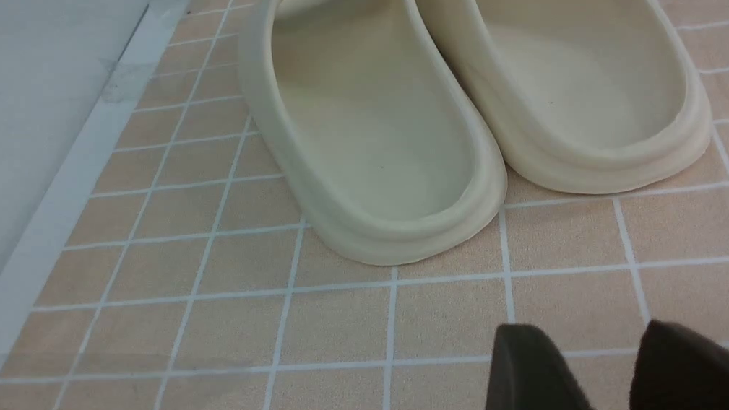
### So how far away from us is pixel x=728, y=186 in this picture? A rough figure will do.
About 266 mm

### What is the depth value of the beige slippers at x=483, y=90? A rough figure will do.
About 292 mm

### Report the depth value at pixel x=355, y=283. A rough figure will do.
About 275 mm

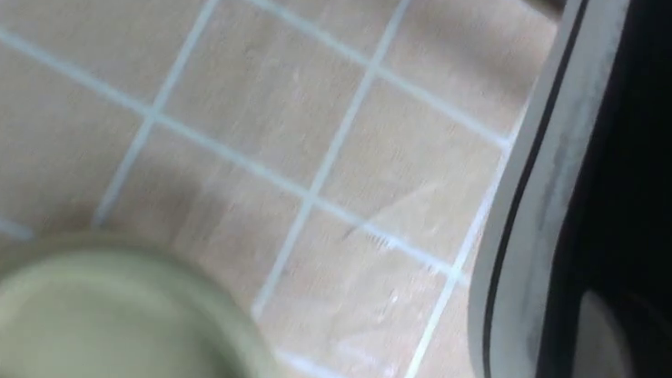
### So how far away from us is pixel x=154, y=182 in this picture? A rough figure will do.
About 209 mm

### What is the depth value of pixel x=43, y=144? A rough figure will do.
About 201 mm

### Report the depth value at pixel x=44, y=130. A rough figure will do.
About 201 mm

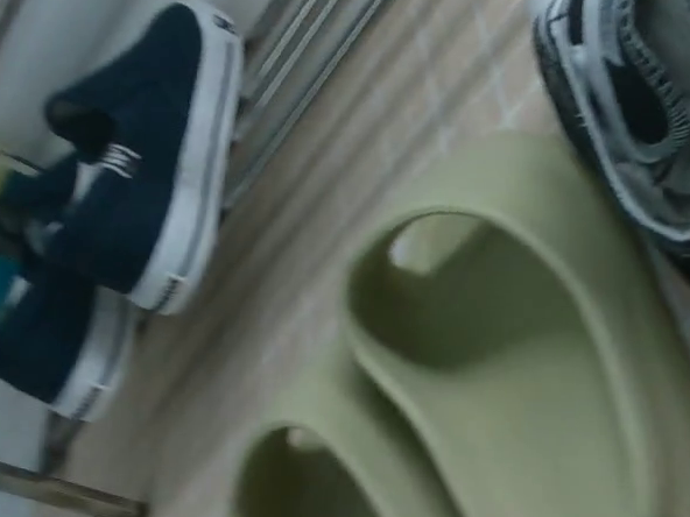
### So how far away from us is pixel x=551, y=33 in this picture? A rough figure will do.
About 326 mm

### What is the depth value of pixel x=13, y=147? A rough figure will do.
About 870 mm

### Report the depth value at pixel x=316, y=382. A rough figure will do.
About 427 mm

